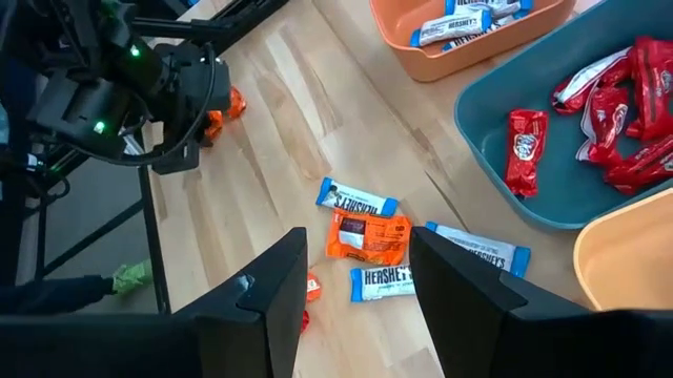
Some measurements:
To sit at the horizontal centre of the frame, the red candy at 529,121 should move left.
the depth move for the orange bin at 401,16 to reach the teal bin at 575,197, relative to the camera, is closer
the on-screen vertical direction for getting the teal bin at 575,197 to the orange bin at 401,16 is up
compared to the red candy, the orange bin at 401,16 is more to the left in this shot.
the on-screen vertical direction for getting the teal bin at 575,197 to the red candy is up
The teal bin at 575,197, when compared with the orange bin at 401,16 in the photo, sits on the right.
